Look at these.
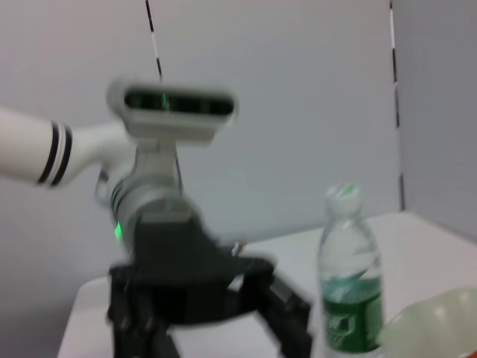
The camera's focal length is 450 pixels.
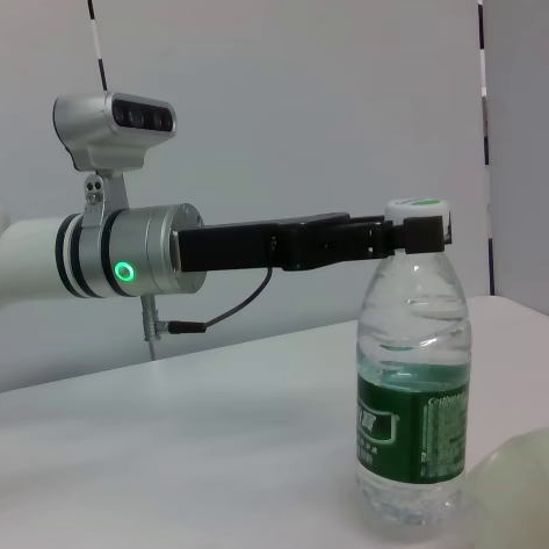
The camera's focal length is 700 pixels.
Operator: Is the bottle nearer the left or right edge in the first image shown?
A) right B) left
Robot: A
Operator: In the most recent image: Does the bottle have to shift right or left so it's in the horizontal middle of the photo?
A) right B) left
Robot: B
